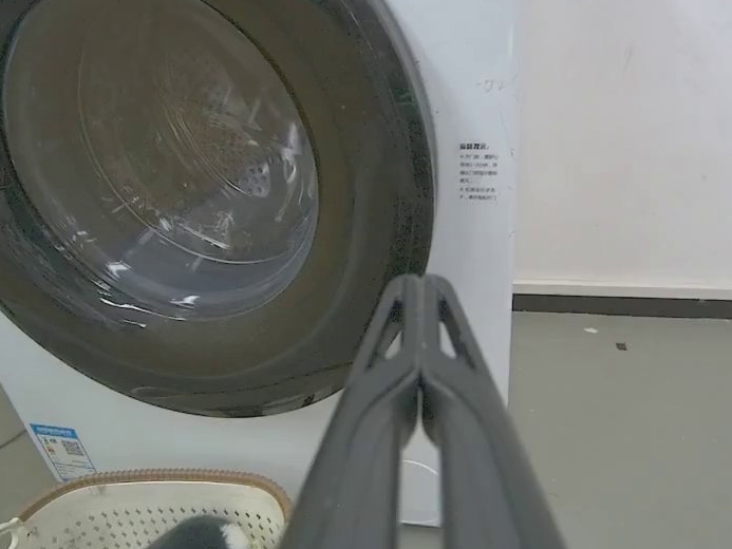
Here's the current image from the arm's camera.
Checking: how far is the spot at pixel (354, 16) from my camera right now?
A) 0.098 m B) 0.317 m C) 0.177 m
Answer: B) 0.317 m
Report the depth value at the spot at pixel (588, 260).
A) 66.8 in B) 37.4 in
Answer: B) 37.4 in
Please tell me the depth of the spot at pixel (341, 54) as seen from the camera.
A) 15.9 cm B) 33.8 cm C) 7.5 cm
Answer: B) 33.8 cm
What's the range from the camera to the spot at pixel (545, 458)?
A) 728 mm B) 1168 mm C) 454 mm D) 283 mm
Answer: A) 728 mm
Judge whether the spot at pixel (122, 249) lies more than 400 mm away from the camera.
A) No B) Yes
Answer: B) Yes
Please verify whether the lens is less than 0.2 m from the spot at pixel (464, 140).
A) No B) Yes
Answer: A) No
